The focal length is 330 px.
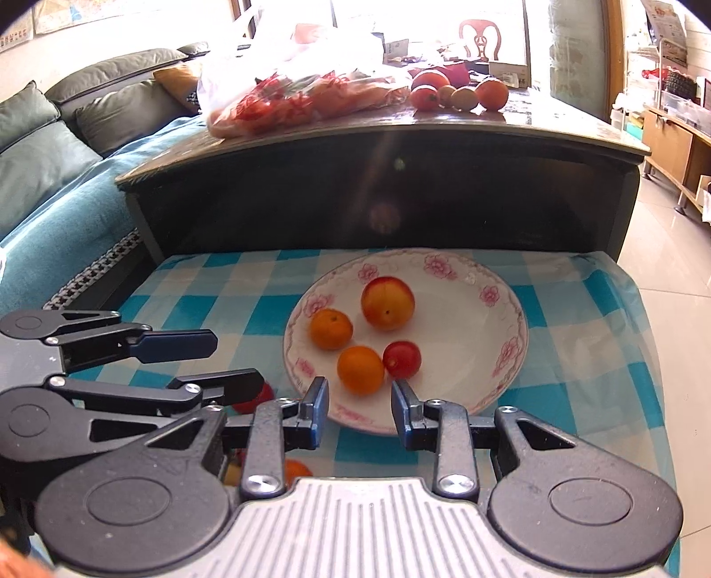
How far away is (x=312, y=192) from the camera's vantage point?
0.331 m

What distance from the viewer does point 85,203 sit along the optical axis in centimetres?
36.0

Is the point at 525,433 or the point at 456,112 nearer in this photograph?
the point at 525,433

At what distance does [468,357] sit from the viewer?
0.238 meters

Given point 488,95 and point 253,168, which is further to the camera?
point 253,168

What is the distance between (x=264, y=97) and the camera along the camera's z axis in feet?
0.924

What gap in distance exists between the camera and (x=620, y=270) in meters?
0.257

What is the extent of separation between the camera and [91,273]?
1.208ft

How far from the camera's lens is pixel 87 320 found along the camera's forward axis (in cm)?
14.4

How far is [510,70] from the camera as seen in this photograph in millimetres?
527

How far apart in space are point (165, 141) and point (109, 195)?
206 mm

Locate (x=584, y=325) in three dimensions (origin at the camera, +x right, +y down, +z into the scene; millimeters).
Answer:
(194, 14, 238)

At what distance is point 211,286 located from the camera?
373 millimetres

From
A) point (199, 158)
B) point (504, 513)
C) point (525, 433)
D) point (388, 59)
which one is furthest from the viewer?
point (388, 59)

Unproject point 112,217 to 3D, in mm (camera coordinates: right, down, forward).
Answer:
(-388, -145, 400)

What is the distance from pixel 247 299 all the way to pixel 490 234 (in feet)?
0.878

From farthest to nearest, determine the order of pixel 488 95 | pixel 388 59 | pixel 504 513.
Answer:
pixel 388 59, pixel 488 95, pixel 504 513

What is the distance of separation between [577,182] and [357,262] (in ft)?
0.767

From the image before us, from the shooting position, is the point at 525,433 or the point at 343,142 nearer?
the point at 525,433

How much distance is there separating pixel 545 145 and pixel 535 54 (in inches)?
100.72

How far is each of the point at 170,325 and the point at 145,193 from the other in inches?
8.18

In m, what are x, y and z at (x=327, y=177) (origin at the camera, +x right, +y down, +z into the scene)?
(-0.032, -0.133, 0.314)

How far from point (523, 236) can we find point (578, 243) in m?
0.066
